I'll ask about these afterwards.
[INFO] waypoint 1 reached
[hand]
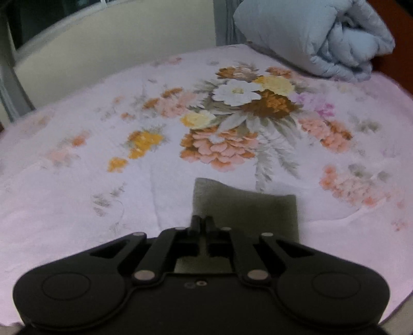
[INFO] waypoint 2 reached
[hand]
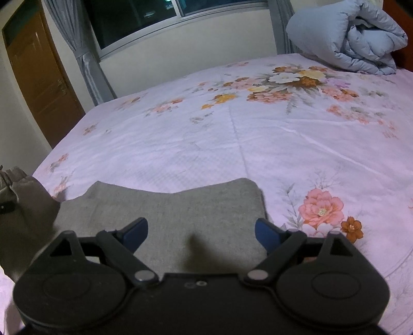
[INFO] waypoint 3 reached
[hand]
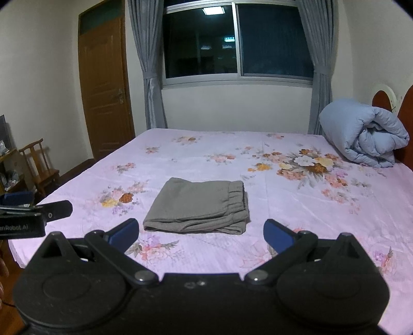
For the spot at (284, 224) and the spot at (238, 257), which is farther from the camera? The spot at (284, 224).
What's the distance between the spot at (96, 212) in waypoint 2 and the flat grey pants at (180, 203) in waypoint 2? 156 mm.
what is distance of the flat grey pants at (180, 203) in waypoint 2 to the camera 256 mm.
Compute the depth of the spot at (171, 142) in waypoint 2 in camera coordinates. 411 mm.
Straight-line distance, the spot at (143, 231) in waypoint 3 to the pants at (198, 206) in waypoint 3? 176 mm.
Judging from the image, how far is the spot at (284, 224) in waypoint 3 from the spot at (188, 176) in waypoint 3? 450 mm.
